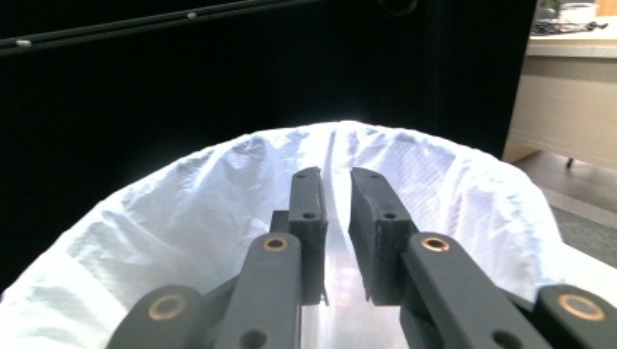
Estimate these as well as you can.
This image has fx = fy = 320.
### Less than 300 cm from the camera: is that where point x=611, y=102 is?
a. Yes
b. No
a. Yes

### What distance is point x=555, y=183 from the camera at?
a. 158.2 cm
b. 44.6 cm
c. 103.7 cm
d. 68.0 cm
a. 158.2 cm

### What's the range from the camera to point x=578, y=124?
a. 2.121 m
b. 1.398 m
b. 1.398 m

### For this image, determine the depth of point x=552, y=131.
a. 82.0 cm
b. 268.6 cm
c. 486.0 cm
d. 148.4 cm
d. 148.4 cm

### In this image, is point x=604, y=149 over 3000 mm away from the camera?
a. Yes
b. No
b. No

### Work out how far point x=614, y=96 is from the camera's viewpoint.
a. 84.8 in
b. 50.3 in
b. 50.3 in

